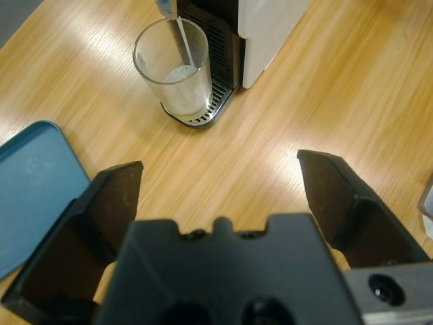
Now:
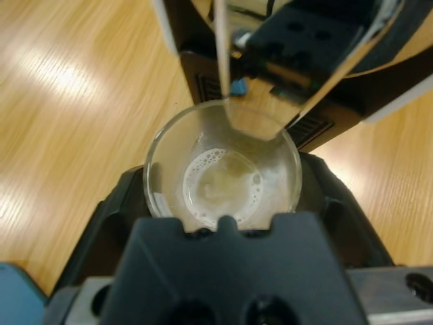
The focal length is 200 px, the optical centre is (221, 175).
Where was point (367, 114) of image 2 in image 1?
[234, 27]
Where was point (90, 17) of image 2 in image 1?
out of view
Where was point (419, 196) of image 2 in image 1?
[332, 133]
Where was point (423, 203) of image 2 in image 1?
[334, 139]
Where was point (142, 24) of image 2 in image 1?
out of view
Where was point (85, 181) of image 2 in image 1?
[108, 85]
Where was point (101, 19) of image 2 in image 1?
out of view
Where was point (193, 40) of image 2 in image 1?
out of view
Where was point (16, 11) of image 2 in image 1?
out of view
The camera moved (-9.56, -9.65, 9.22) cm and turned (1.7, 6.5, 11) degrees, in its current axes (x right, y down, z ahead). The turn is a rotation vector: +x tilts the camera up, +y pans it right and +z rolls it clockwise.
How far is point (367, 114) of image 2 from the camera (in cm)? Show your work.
Match in image 1: (234, 27)
Lens distortion: small
Corrected for the turn = (234, 27) rotated by (-1.7, -6.5, -11) degrees = (184, 37)
Shift in x = 184 - 367 = -183 px
Pixels from centre = 184 - 221 = -37 px
Depth = (focal length × move right - pixels from centre × move ahead) / shift = (200 × (-9.56) - (-37) × 9.22) / (-183) = (-1912 - (-341.14)) / (-183) = -1570.86 / (-183) = 8.6 cm
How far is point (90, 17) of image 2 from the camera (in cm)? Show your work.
Match in image 1: out of view, so can't triangulate
Estimated depth ≈ 23.2 cm
